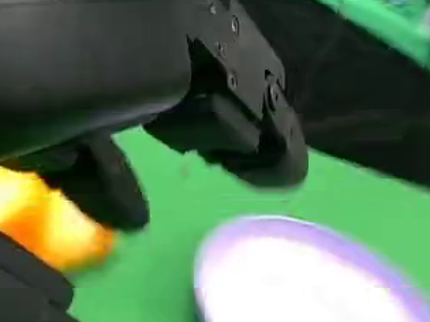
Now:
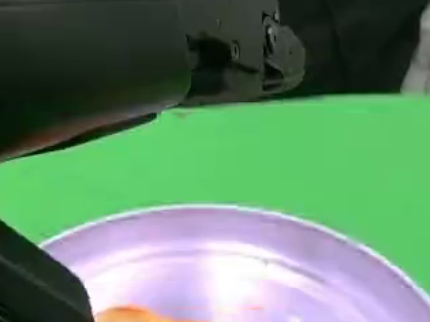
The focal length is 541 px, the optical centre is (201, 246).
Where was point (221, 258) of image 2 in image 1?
[334, 271]
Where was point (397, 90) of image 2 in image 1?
out of view
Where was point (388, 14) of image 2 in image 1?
out of view
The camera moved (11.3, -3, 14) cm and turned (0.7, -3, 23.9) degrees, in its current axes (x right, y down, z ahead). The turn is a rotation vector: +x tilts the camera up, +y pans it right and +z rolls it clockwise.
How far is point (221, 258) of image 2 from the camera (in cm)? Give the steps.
In image 1: (334, 271)
Lens distortion: small
Corrected for the turn = (334, 271) rotated by (-0.7, 3, -23.9) degrees = (364, 215)
Disparity in x = 364 - 221 = 143 px
Pixels from centre = 364 - 201 = 163 px
Depth = (focal length * move right - pixels from centre * move ahead) / disparity = (541 * 11.3 - 163 * 14) / 143 = (6113.3 - 2282) / 143 = 3831.3 / 143 = 26.8 cm
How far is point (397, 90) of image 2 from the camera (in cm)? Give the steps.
In image 1: out of view, so can't triangulate
Depth by eye ~ 87.6 cm
